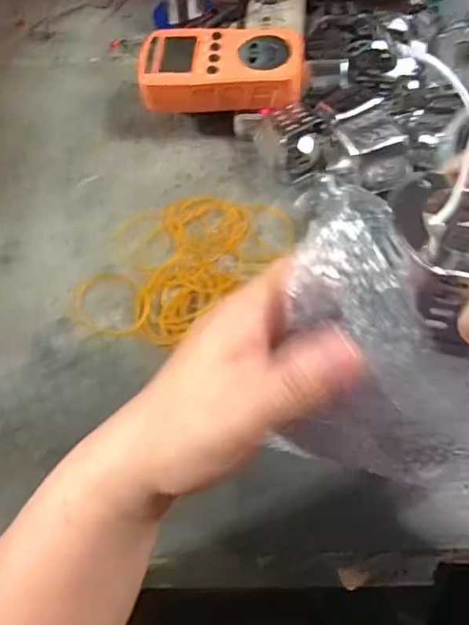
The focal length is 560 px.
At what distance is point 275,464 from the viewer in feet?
1.183

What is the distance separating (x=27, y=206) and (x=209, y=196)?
14.6cm

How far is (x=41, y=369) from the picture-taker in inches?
14.89

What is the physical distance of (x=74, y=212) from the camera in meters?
0.441

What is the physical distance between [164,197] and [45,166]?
10.5cm

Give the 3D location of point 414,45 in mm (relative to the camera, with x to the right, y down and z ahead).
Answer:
(154, -229, 469)

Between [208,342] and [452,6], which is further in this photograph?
[452,6]

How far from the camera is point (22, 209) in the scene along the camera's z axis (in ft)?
1.436

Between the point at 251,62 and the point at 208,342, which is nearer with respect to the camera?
the point at 208,342

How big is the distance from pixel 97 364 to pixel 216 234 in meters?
0.131

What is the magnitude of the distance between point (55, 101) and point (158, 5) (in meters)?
0.166

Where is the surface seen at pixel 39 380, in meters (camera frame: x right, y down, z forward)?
(-0.131, 0.045, 0.374)

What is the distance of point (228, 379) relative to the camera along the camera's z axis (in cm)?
20.9

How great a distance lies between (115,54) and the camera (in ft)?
1.716

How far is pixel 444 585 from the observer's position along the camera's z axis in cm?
68.7

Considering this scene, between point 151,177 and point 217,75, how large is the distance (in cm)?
9.7

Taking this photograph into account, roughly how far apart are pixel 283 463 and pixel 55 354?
171 mm

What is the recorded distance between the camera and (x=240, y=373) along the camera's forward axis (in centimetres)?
20.9

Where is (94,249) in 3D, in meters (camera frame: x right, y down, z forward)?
(-0.108, -0.049, 0.426)

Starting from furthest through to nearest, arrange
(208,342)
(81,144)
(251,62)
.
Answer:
(81,144)
(251,62)
(208,342)

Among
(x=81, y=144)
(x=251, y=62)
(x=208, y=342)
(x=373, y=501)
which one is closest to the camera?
(x=208, y=342)

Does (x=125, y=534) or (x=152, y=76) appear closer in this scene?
(x=125, y=534)

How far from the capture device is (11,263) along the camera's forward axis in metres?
0.414
